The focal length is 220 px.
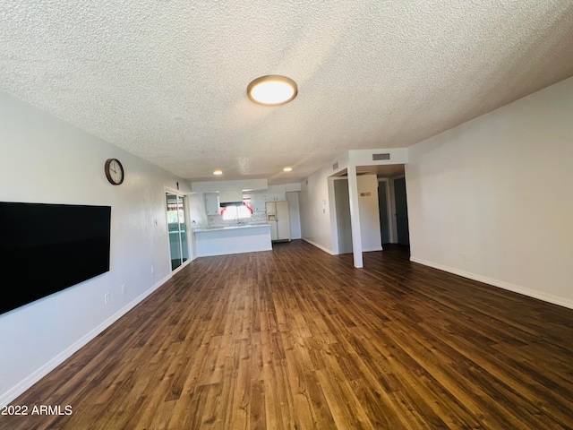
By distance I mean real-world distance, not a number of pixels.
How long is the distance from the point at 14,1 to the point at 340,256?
19.8ft

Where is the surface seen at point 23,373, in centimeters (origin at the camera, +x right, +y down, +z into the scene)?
(-212, 128, 180)

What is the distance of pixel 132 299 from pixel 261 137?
319 cm

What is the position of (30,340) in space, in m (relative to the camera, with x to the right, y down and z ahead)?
(-2.15, 1.06, 1.87)

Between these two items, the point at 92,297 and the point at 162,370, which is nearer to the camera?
the point at 162,370

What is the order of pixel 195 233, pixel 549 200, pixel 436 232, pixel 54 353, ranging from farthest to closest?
pixel 195 233 > pixel 436 232 > pixel 549 200 > pixel 54 353

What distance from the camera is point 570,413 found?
1.28 m

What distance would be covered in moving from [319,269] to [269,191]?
5.57 metres

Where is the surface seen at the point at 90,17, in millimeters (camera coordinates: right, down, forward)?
(-1091, -1101, 1241)

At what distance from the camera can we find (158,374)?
1860 mm

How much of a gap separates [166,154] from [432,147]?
487 centimetres

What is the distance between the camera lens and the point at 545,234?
261cm

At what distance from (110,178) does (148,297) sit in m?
2.05

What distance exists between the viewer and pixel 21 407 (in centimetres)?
164

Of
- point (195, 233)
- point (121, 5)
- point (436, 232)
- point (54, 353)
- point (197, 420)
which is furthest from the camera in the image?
point (195, 233)

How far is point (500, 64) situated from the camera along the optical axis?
198 centimetres

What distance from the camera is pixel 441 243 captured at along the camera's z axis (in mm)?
4121

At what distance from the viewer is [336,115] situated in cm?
281

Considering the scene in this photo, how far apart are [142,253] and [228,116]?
9.26 ft

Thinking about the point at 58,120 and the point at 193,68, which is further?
the point at 58,120

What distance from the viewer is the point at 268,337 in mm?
2322

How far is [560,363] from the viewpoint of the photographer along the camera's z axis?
166 cm
